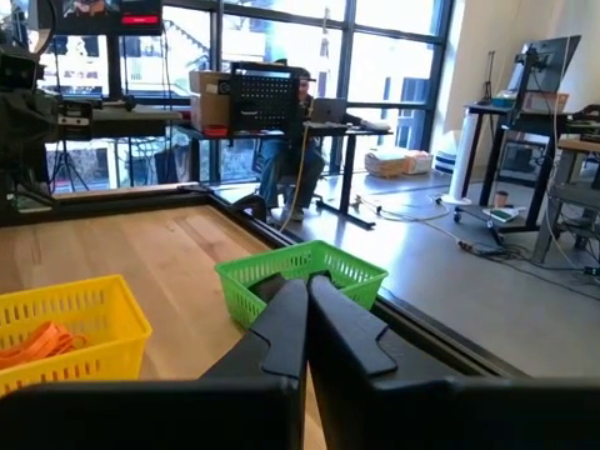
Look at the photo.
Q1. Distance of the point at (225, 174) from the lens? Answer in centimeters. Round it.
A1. 383 centimeters

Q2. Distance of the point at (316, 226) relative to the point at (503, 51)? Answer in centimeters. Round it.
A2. 367 centimeters

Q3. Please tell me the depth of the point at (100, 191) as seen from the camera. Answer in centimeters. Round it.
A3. 79 centimeters

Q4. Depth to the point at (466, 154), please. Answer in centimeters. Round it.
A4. 395 centimeters

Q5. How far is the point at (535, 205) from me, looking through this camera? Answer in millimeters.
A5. 3319 millimeters

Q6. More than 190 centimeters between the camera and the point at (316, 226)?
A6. yep

